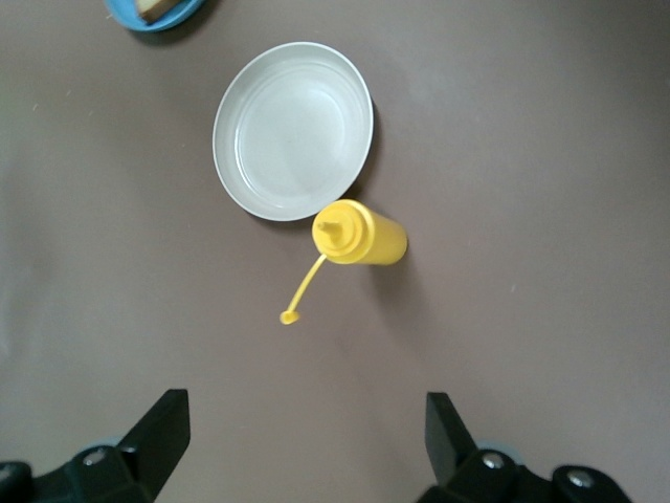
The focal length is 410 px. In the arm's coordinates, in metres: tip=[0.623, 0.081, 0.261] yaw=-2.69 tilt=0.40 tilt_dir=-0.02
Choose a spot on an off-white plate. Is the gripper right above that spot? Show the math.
Off-white plate: pixel (291, 138)
Spot straight below the gripper: (417, 326)
Offset right in the image ≈ -0.138 m
Offset up in the image ≈ 0.210 m
Image right, in the arm's axes = (cos(yaw), sin(yaw)) = (cos(-2.69), sin(-2.69)) = (-0.900, -0.436)
Image up, in the arm's axes = (-sin(yaw), cos(yaw)) = (0.436, -0.900)
Move = offset right × image right + offset up × image up = -0.138 × (-0.900, -0.436) + 0.210 × (0.436, -0.900) = (0.216, -0.129) m
Target = tip + move = (0.623, 0.081) + (0.216, -0.129) = (0.839, -0.048) m
Length of the move = √(0.216² + (-0.129)²) = 0.252 m
Lined up (within 0.02 m)? 0.252 ≥ 0.02, so no
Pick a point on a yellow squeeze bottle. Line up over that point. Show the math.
Yellow squeeze bottle: pixel (350, 235)
Spot straight below the gripper: (417, 326)
Offset right in the image ≈ -0.021 m
Offset up in the image ≈ 0.079 m
Image right, in the arm's axes = (cos(yaw), sin(yaw)) = (cos(-2.69), sin(-2.69)) = (-0.900, -0.436)
Image up, in the arm's axes = (-sin(yaw), cos(yaw)) = (0.436, -0.900)
Move = offset right × image right + offset up × image up = -0.021 × (-0.900, -0.436) + 0.079 × (0.436, -0.900) = (0.053, -0.062) m
Target = tip + move = (0.623, 0.081) + (0.053, -0.062) = (0.676, 0.019) m
Length of the move = √(0.053² + (-0.062)²) = 0.082 m
Lined up before the move (within 0.02 m)? 0.082 ≥ 0.02, so no
